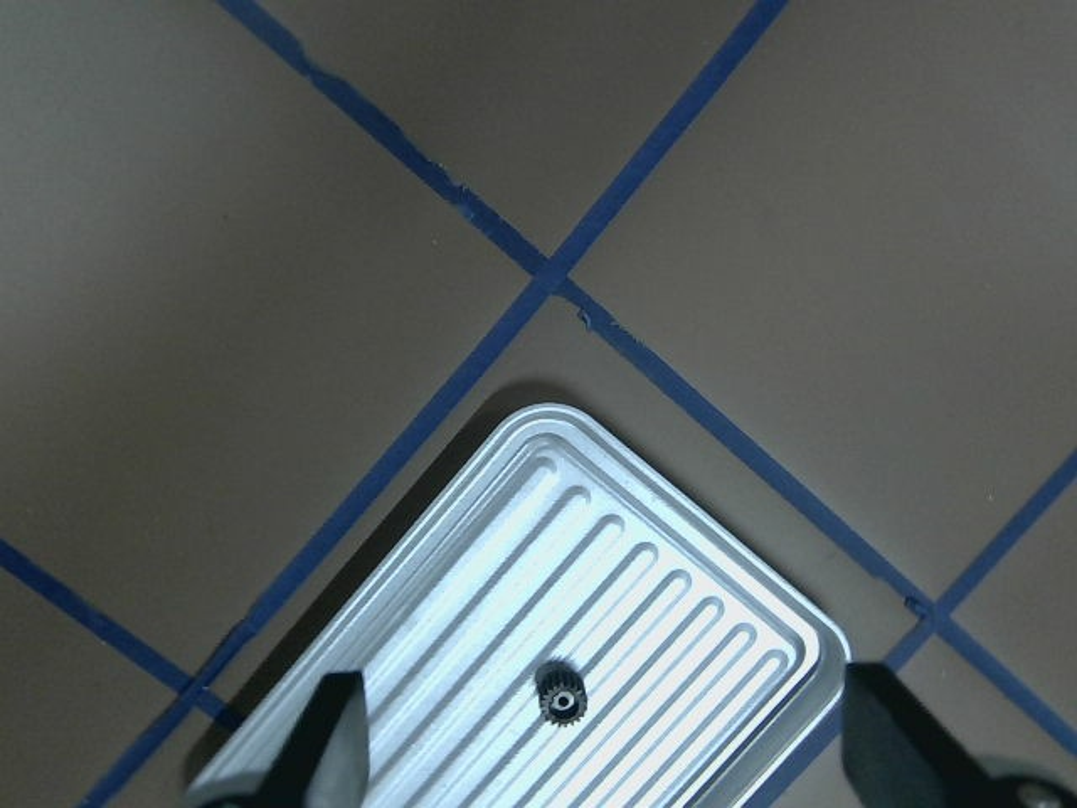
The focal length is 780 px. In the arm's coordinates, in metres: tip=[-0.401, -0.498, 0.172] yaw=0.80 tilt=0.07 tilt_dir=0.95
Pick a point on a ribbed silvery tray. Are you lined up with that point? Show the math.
Ribbed silvery tray: at (707, 522)
Going straight down, the gripper lands at: (541, 496)
Error right in the image ≈ 0.071 m
Error up in the image ≈ -0.012 m
Image right, in the arm's axes = (cos(yaw), sin(yaw)) = (cos(0.80), sin(0.80)) = (0.697, 0.717)
Image up, in the arm's axes = (-sin(yaw), cos(yaw)) = (-0.717, 0.697)
Move = error right × image right + error up × image up = 0.071 × (0.697, 0.717) + (-0.012) × (-0.717, 0.697) = (0.058, 0.043) m
Goal = tip + move = (-0.401, -0.498) + (0.058, 0.043) = (-0.343, -0.455) m
Length of the move = √(0.058² + 0.043²) = 0.072 m
Lined up (within 0.02 m)? 0.072 ≥ 0.02, so no
